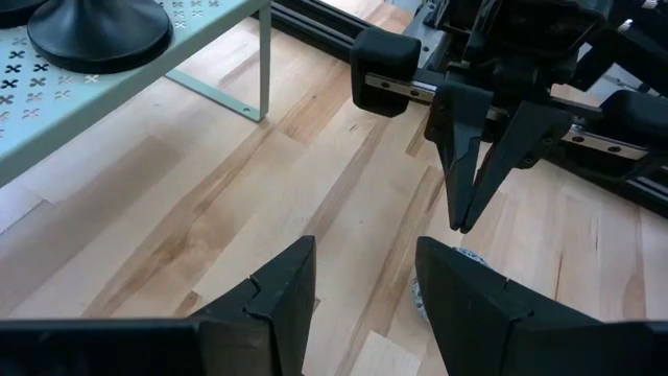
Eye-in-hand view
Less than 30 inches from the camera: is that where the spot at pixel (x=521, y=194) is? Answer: Yep
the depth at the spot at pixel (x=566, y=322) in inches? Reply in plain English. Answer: It's 2.2 inches away.
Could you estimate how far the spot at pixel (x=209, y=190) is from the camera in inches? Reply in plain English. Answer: About 12.2 inches from the camera.
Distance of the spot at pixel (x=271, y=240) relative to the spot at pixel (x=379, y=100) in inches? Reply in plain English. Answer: The distance is about 5.8 inches.
